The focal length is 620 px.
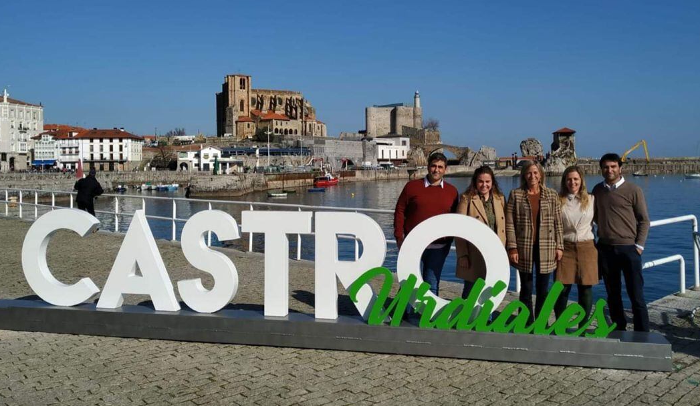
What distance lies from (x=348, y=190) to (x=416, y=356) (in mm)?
72691

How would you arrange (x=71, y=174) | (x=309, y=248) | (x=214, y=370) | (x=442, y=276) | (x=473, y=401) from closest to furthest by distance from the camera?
1. (x=473, y=401)
2. (x=214, y=370)
3. (x=442, y=276)
4. (x=309, y=248)
5. (x=71, y=174)

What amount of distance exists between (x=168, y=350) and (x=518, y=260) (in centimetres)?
322

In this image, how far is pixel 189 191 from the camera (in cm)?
6711

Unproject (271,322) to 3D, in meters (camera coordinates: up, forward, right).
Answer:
(-1.09, 5.68, -0.72)

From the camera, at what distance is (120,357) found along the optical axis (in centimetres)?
543

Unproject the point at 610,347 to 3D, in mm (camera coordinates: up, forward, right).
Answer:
(-1156, 4973, 2083)

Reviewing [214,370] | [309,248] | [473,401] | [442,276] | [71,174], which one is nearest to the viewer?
[473,401]

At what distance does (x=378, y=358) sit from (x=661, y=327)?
2.84m

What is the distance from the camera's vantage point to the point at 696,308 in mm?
6332

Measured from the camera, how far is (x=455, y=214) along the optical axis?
17.5 ft

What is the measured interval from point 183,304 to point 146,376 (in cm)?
165

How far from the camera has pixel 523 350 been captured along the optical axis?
201 inches

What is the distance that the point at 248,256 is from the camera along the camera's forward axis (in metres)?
10.8

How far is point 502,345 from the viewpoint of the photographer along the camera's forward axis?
515cm

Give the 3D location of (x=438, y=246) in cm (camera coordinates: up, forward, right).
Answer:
(-40, 578, 82)

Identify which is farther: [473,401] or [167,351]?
[167,351]

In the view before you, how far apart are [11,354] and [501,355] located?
14.0ft

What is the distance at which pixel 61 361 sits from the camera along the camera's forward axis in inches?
209

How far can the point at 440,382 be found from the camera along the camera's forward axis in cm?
470

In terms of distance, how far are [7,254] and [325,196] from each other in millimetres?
56833

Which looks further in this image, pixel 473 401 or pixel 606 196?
pixel 606 196

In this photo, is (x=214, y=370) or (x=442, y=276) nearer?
(x=214, y=370)
